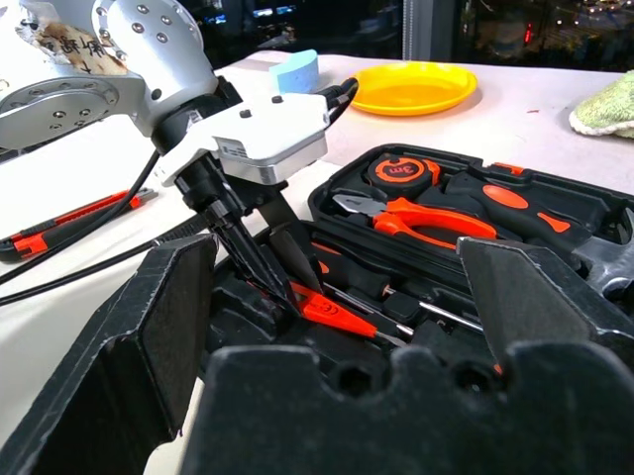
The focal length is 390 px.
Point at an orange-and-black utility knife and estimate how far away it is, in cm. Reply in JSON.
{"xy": [70, 222], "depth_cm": 37.2}
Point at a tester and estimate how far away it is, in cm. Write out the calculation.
Position in the image: (331, 312)
Endpoints: (297, 298), (373, 336)
Apparent size = √((373 − 297)² + (336 − 298)²) = 85 px
True size ≈ 5.2 cm
Depth = focal length × true size ÷ apparent size = 390 × 5.2 ÷ 85 = 23.9 cm
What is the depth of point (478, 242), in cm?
9.0
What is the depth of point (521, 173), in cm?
30.5
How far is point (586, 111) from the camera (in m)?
0.385
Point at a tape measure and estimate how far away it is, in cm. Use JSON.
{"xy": [400, 170], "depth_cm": 34.1}
